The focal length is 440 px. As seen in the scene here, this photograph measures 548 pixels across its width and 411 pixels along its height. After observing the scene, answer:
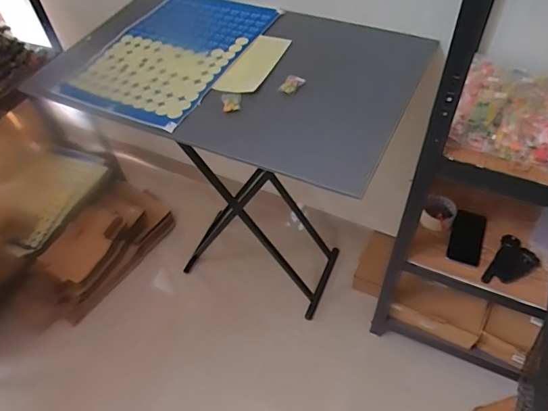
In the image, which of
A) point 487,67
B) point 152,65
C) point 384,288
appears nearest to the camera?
point 487,67

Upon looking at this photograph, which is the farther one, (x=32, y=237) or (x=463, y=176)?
(x=32, y=237)

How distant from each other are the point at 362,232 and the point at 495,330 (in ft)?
1.581

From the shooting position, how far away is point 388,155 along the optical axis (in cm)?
133.3

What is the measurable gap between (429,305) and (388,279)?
0.173 m

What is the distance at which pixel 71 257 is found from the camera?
1598mm

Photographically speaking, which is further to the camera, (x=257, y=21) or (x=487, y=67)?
(x=257, y=21)

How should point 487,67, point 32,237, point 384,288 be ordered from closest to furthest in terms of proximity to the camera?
point 487,67
point 384,288
point 32,237

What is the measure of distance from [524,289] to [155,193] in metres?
1.359

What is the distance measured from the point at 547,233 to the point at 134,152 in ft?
4.917

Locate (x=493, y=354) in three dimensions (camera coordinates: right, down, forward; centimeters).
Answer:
(58.7, 39.8, 117.9)

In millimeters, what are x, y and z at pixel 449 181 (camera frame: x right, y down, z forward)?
(423, -58, 1060)

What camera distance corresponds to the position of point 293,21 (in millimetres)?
980

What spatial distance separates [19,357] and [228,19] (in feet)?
4.666

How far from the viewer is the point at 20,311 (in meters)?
1.542

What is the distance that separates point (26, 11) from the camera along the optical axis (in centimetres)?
149.0

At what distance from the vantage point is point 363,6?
1328 mm

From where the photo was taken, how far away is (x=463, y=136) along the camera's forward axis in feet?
2.544

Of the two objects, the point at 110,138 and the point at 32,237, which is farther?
the point at 110,138

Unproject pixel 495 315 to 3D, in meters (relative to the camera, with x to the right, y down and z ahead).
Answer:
(0.593, 0.294, 1.179)

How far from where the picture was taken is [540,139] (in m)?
0.736

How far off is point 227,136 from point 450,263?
0.598m

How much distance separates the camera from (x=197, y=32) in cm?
100.0
